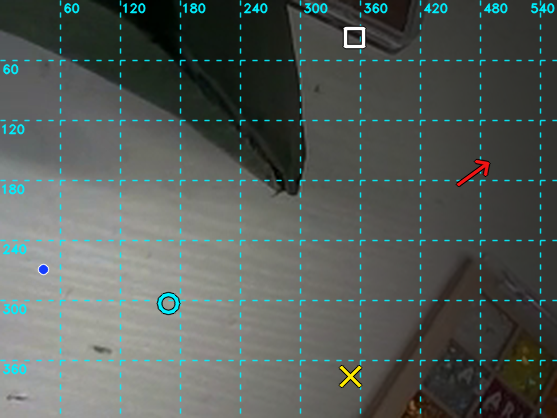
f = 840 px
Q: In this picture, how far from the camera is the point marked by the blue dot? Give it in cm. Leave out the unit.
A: 22
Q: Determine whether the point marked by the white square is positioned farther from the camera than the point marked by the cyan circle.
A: yes
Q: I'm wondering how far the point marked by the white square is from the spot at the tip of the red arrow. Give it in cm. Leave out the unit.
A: 6
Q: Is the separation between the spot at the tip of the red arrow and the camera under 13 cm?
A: no
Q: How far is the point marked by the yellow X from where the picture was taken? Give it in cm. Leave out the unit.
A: 24
